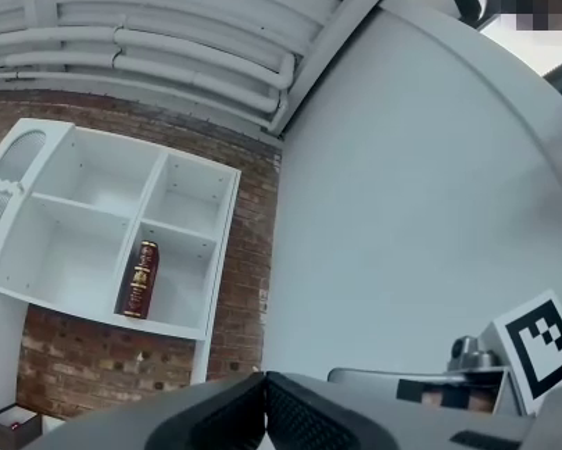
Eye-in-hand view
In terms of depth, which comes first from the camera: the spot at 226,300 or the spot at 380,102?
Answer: The spot at 380,102
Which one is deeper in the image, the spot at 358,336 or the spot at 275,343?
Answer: The spot at 275,343
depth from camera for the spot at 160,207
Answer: Approximately 33.3 inches
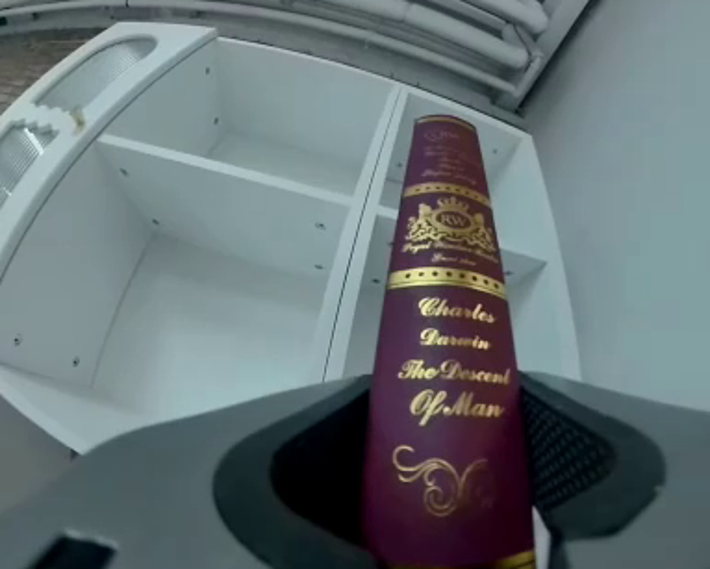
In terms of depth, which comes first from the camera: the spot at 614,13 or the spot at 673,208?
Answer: The spot at 673,208
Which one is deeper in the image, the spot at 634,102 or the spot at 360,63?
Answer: The spot at 360,63
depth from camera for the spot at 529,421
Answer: Approximately 2.9 inches
